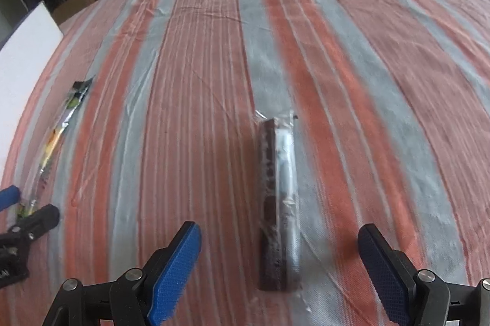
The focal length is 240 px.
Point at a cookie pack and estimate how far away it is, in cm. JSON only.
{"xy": [279, 203], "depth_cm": 11.4}
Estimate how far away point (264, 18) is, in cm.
20.9
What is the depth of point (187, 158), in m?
0.147
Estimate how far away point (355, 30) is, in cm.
19.4
